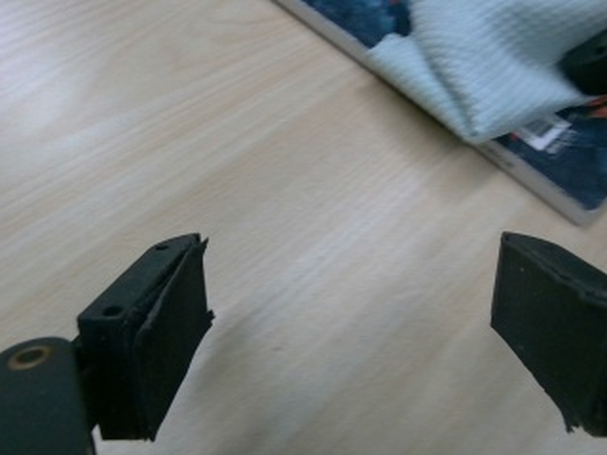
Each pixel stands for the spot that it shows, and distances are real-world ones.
<question>The spot at pixel 482,249 and the spot at pixel 6,114: distance? Use a full sentence.</question>
<answer>The direct distance between the spot at pixel 482,249 and the spot at pixel 6,114 works out to 17.9 cm.</answer>
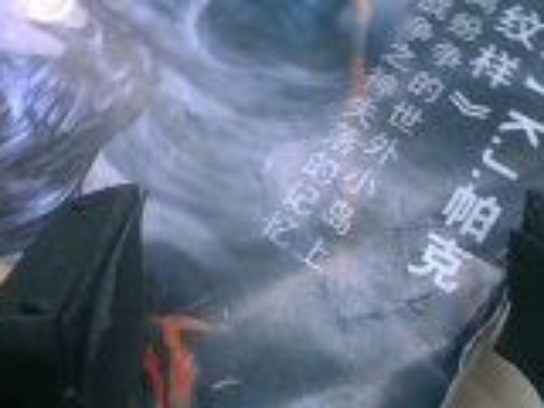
<question>The spot at pixel 317,130 and the spot at pixel 79,277: distance? Use a full sentence.</question>
<answer>The direct distance between the spot at pixel 317,130 and the spot at pixel 79,277 works out to 4.1 cm.</answer>
